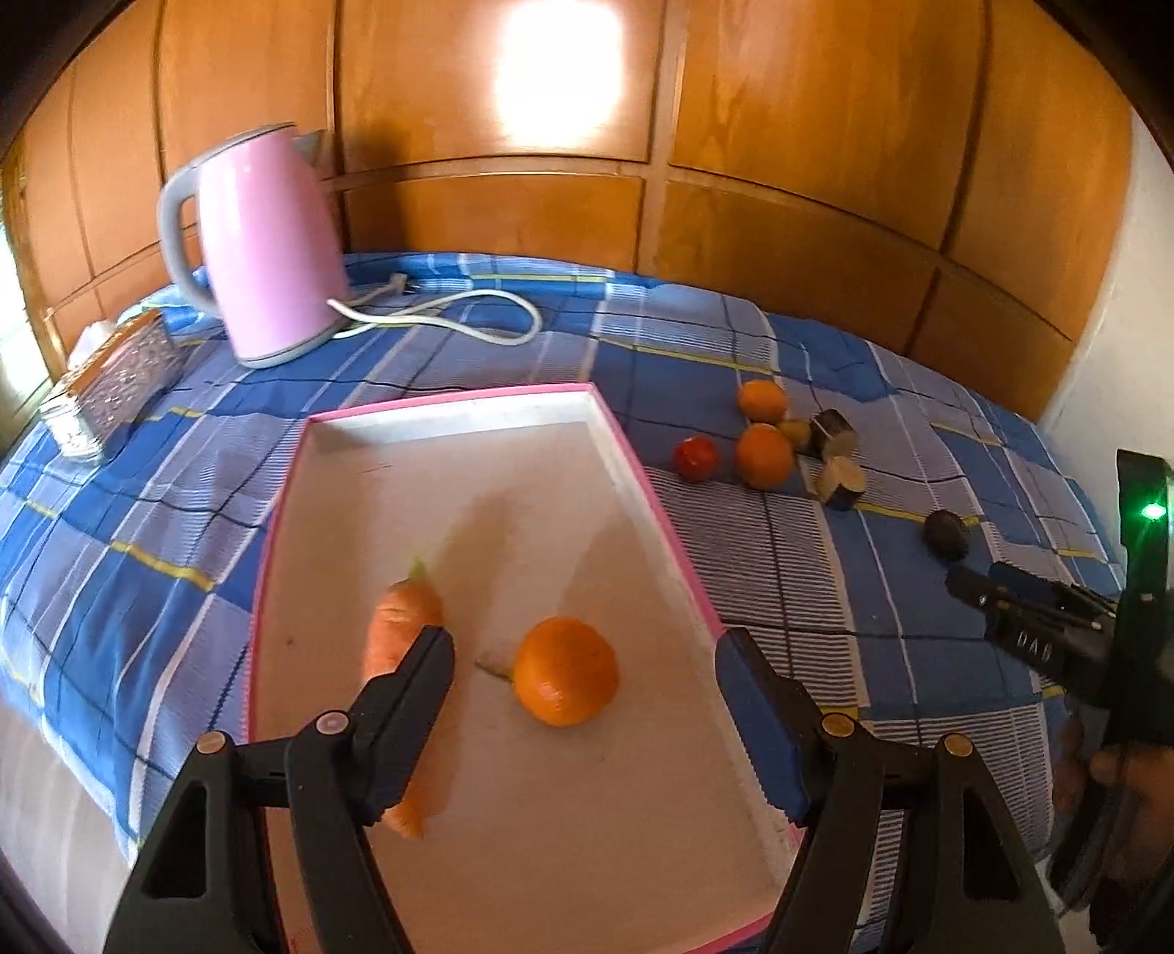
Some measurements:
Between the orange fruit @ (564, 674) and the pink kettle, what's closest to the camera? -> the orange fruit
Check whether the width of the orange fruit @ (564, 674) is under 3.7 in. Answer yes or no. -> yes
Of the tray and the red tomato, which sits deeper in the scene? -> the red tomato
